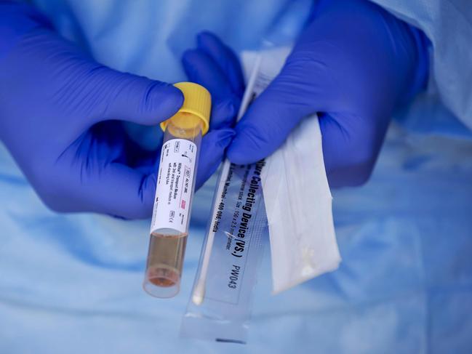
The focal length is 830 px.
Measure the width of the sealed plastic packet from the image. Answer in meters. Round it. Leave out the unit.
Answer: 0.03
Estimate the real-world distance between the test tube near (176, 191) and the sealed plastic packet near (231, 248). Answer in meters. Round it. Leave out the unit.
Answer: 0.05
Width across the yellow tube cap, please. Answer in meters. Round it. Leave out the unit.
Answer: 0.03
Tell me the actual length of the white tube label. Answer in meters. Round it. Leave out the unit.
Answer: 0.05
Tell me the actual length of the test tube near (176, 191). Answer in meters. Round it. Leave out the unit.
Answer: 0.11
Calculate the distance from the yellow tube cap near (193, 103) to the white tube label near (174, 185). Answer in meters. Round it. Leave out the unit.
Answer: 0.05
